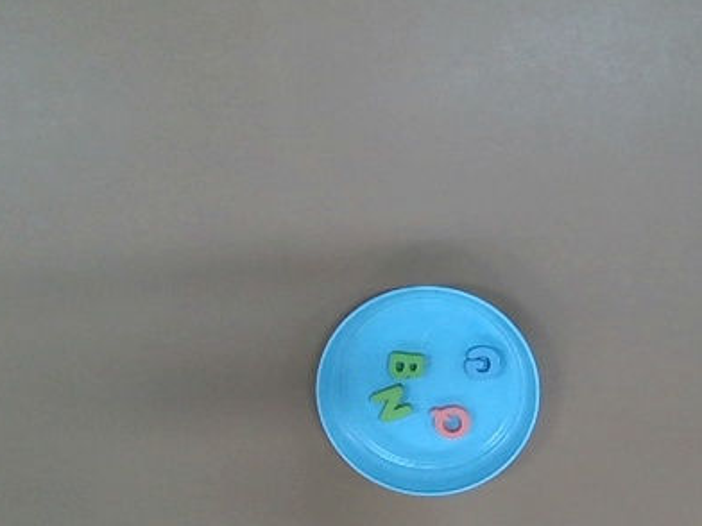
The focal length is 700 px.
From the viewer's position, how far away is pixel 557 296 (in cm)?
59.3

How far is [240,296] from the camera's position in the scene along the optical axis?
2.091 ft

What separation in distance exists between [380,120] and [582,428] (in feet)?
1.081

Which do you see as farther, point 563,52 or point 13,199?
point 13,199

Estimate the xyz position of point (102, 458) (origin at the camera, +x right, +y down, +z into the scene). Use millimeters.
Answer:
(-237, 190, 689)

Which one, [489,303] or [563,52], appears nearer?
[563,52]

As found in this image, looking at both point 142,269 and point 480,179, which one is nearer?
point 480,179

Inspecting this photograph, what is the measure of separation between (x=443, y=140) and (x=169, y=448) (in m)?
0.386

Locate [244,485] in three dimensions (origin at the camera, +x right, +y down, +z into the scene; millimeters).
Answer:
(-102, 216, 671)

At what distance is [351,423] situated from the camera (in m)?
0.637

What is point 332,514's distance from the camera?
66.3cm

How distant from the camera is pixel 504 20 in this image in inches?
22.07

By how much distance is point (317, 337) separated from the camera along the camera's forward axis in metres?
0.634

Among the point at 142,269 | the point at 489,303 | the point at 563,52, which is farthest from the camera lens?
the point at 142,269

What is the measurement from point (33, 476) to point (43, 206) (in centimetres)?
26.7

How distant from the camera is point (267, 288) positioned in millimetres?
632

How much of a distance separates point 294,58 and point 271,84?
0.096 ft

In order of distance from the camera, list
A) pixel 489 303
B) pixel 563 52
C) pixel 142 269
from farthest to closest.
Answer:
pixel 142 269 > pixel 489 303 > pixel 563 52

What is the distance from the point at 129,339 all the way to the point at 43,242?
0.369ft

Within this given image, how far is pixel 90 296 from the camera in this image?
659 mm

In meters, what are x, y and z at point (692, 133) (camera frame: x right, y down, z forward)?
(0.282, -0.108, 0.551)

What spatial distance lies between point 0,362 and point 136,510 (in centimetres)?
19.0

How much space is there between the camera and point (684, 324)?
579 mm
